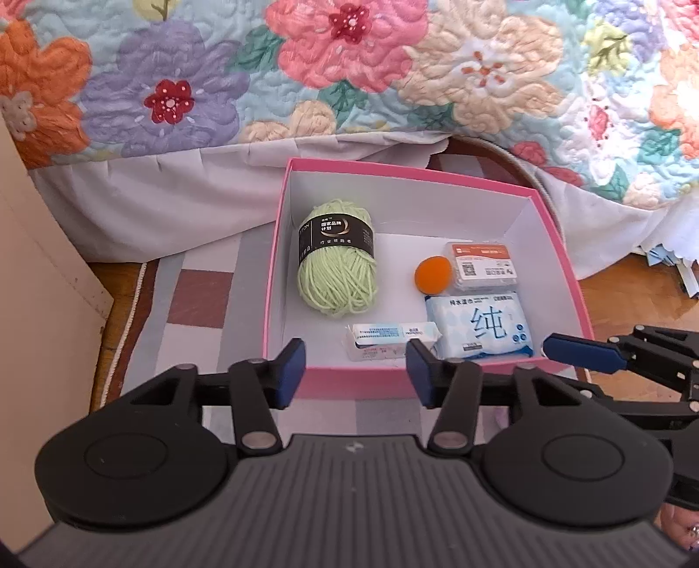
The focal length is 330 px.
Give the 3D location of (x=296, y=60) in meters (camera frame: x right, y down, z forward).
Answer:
(-0.056, -0.212, 0.279)

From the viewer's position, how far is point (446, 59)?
0.795 ft

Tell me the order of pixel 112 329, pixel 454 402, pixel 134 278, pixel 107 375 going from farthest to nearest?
pixel 134 278
pixel 112 329
pixel 107 375
pixel 454 402

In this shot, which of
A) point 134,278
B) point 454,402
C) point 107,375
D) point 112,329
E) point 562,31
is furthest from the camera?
point 134,278

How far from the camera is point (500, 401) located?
8.8cm

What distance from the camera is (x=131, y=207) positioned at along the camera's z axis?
0.281 m

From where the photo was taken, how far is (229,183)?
32.1 centimetres

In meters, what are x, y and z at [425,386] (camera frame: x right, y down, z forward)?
(0.024, 0.039, 0.101)

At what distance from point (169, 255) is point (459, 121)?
36.2cm

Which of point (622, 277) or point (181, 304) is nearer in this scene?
point (181, 304)

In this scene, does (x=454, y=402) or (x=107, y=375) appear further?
(x=107, y=375)

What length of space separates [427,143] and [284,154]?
16.2 centimetres

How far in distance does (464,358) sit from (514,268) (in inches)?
5.73

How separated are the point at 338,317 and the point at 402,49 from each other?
0.262 m

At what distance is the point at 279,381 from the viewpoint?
9.5cm

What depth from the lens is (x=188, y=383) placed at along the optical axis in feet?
0.261

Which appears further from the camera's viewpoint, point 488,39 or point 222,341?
point 222,341

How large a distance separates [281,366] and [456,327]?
0.263 metres

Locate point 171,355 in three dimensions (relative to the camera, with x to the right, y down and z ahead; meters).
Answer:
(-0.181, 0.086, 0.284)

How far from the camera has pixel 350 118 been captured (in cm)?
33.1

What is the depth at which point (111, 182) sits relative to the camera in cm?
25.3

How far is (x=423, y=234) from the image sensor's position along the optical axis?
0.403m

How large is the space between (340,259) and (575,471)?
10.01 inches
